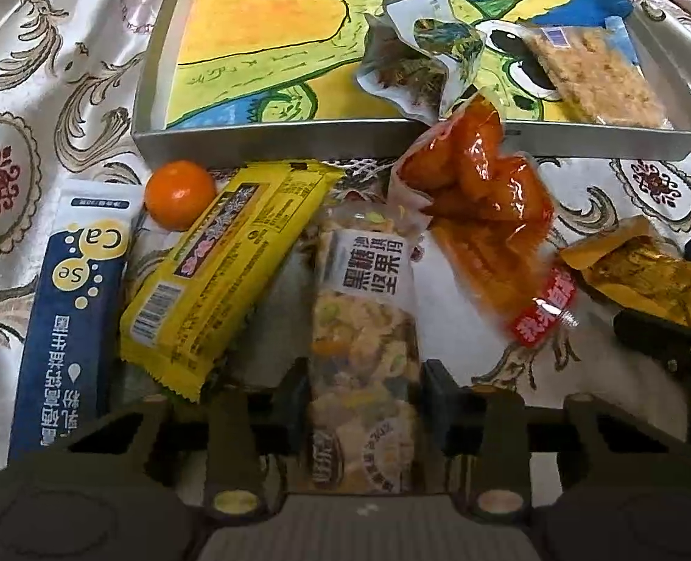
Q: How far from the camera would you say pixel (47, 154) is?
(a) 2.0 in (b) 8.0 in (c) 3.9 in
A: b
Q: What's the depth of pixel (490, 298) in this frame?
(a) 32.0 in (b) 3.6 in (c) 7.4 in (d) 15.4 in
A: c
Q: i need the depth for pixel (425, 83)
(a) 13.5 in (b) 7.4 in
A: b
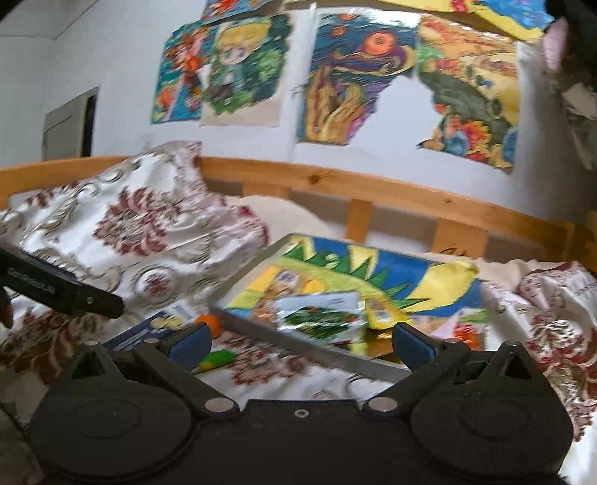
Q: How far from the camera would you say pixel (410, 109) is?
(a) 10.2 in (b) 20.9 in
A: b
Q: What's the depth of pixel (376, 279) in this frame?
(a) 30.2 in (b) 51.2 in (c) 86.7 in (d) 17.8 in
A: d
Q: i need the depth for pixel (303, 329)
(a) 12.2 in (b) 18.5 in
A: a
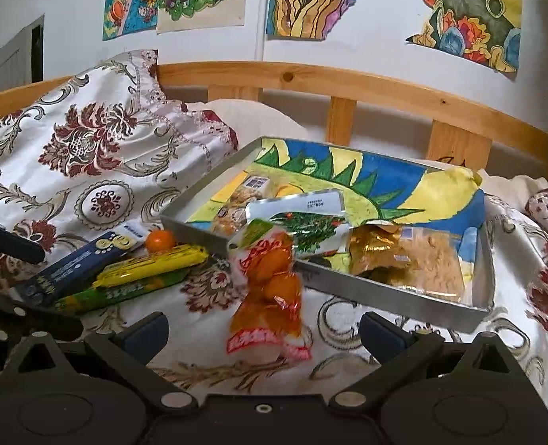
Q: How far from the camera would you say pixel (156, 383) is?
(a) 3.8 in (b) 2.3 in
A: b
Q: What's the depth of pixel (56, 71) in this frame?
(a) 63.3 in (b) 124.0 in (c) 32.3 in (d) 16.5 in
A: c
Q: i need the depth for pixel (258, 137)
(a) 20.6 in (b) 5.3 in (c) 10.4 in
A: a
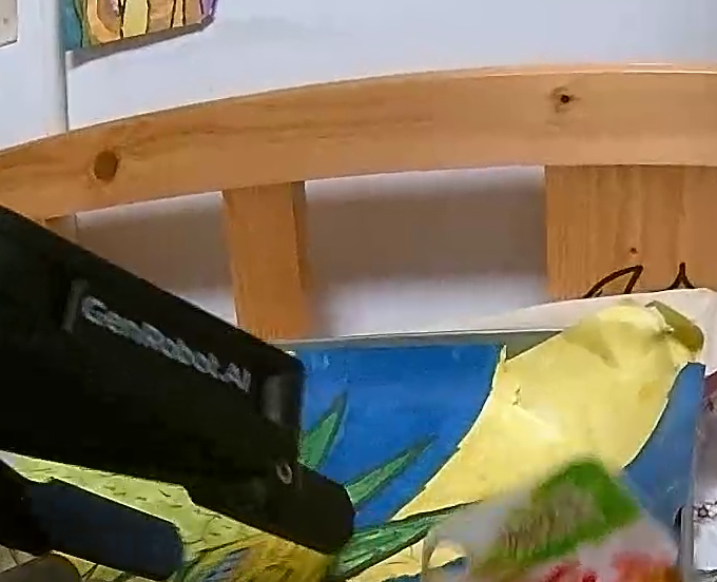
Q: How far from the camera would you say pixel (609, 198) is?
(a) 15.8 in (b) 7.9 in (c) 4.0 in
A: a
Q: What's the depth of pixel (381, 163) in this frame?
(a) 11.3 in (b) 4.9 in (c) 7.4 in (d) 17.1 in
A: d
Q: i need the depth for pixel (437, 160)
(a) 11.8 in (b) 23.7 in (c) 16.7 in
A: c
